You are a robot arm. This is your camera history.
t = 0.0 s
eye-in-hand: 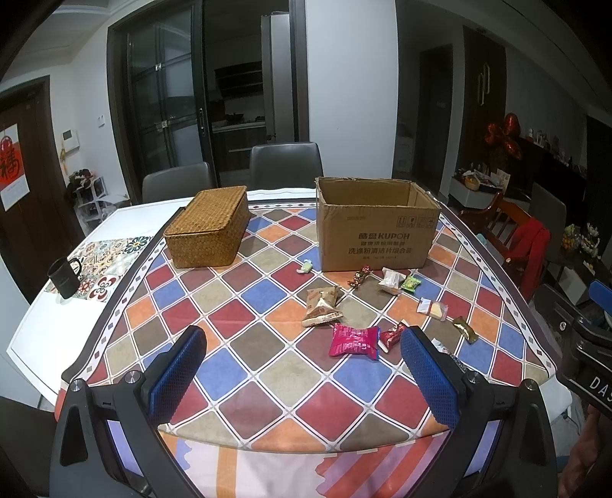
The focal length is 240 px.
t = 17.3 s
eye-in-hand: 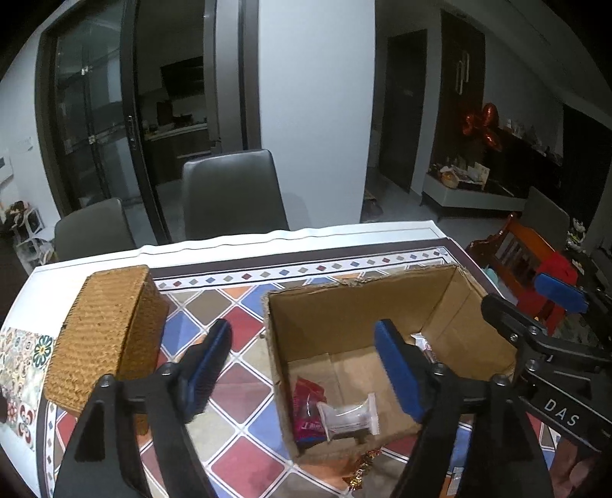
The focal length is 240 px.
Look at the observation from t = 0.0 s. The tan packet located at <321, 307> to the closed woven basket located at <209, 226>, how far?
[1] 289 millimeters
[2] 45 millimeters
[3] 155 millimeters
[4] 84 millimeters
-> [1] 289 millimeters
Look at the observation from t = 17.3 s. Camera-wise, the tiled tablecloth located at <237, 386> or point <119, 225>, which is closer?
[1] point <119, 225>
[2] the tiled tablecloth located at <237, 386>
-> [2] the tiled tablecloth located at <237, 386>
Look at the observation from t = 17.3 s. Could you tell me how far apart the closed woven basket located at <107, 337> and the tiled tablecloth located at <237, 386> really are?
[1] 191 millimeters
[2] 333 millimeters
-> [1] 191 millimeters
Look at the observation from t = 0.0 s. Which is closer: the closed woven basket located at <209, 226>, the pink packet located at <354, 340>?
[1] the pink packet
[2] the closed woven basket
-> [1] the pink packet
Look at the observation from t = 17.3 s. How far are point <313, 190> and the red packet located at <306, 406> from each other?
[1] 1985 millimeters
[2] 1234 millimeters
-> [2] 1234 millimeters
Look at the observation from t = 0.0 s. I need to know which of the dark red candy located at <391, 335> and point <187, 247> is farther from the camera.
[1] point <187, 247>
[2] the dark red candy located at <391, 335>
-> [1] point <187, 247>
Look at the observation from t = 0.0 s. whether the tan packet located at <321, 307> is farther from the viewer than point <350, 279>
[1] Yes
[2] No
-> [2] No
